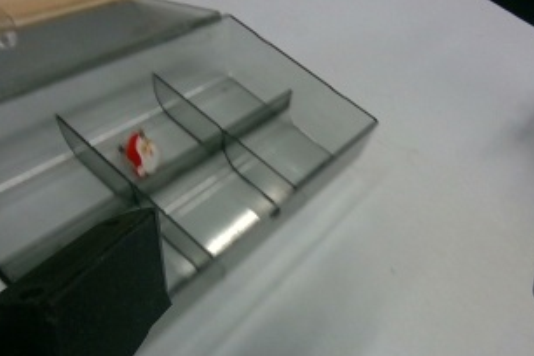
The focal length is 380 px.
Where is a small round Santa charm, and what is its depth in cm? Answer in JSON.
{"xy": [140, 150], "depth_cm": 19.7}
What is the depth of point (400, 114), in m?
0.301
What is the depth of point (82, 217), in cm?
18.6
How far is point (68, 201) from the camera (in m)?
0.188
